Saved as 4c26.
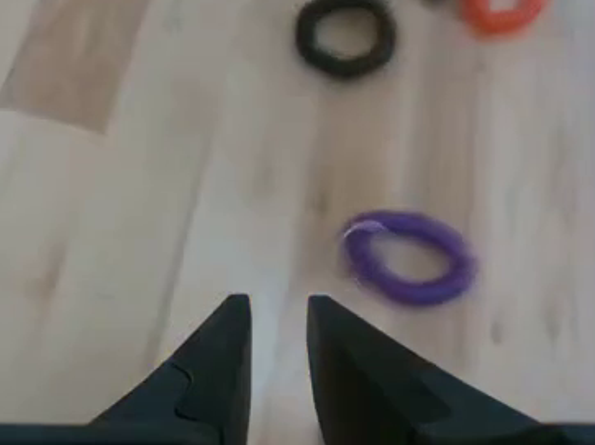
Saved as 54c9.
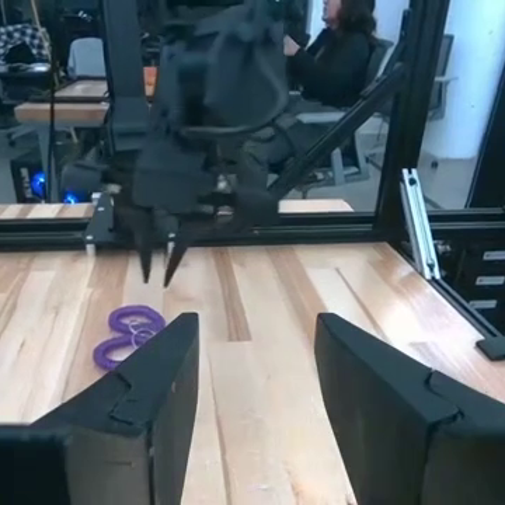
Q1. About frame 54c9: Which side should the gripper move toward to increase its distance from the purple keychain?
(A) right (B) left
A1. A

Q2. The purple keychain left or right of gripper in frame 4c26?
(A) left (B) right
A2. B

